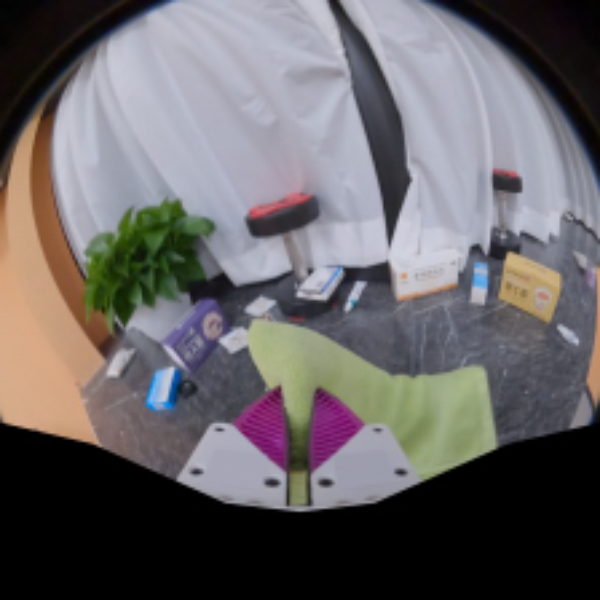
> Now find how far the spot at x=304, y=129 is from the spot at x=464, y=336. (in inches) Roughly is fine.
approximately 19 in
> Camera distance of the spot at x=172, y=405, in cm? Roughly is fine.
approximately 42 cm
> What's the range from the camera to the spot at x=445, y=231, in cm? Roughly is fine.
approximately 46 cm
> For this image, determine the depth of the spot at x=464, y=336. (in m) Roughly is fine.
approximately 0.36 m
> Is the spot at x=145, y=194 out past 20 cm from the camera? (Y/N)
Y
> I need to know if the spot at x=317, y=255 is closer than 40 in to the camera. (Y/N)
Y
